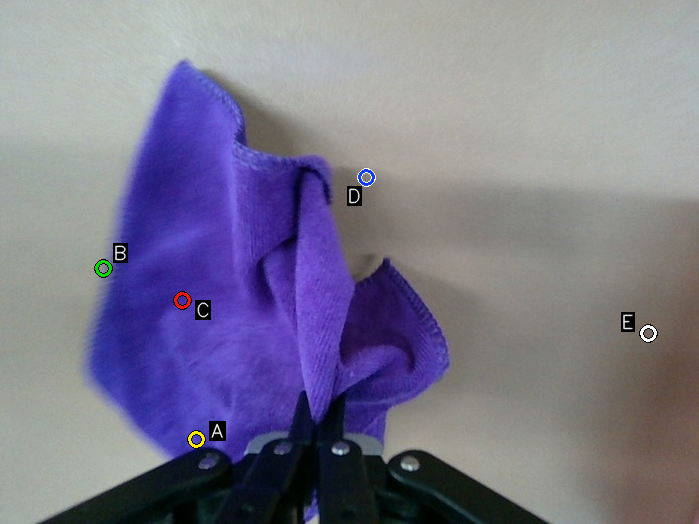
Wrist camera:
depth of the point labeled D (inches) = 8.3
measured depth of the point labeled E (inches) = 9.1
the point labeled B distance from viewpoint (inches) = 9.1
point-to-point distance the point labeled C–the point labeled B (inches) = 2.2
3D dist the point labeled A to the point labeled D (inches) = 6.3
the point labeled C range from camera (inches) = 8.4
